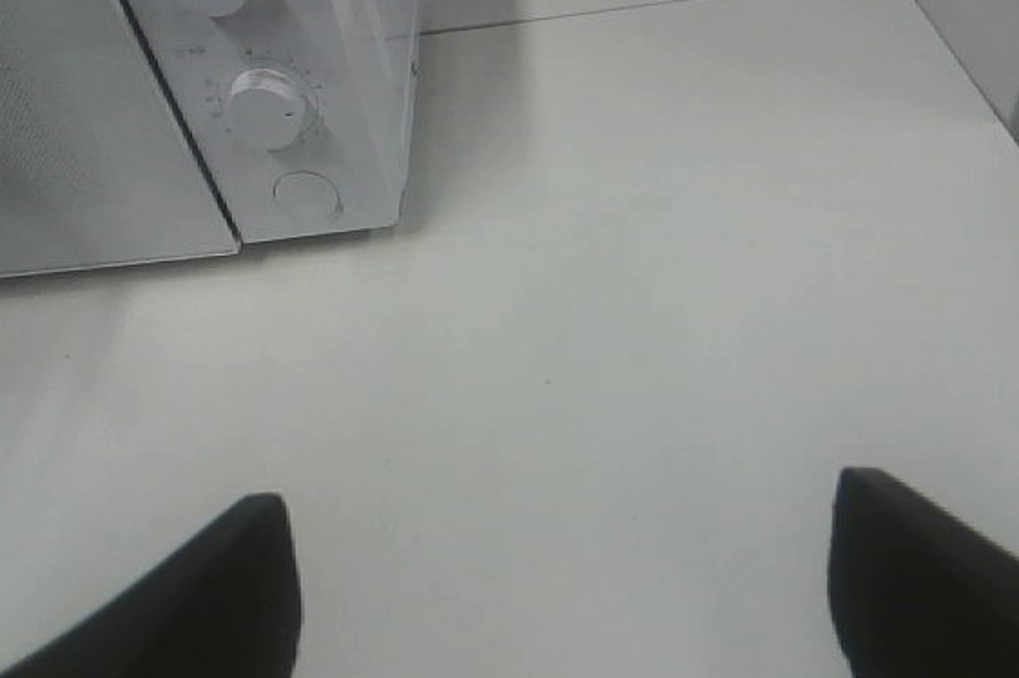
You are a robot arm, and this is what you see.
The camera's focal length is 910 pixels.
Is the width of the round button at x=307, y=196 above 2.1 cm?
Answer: yes
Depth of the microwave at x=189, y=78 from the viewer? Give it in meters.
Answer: About 0.439 m.
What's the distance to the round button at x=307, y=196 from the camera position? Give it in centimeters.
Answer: Maybe 49.1 cm.
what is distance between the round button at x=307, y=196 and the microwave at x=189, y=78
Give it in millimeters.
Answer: Close to 84 mm.
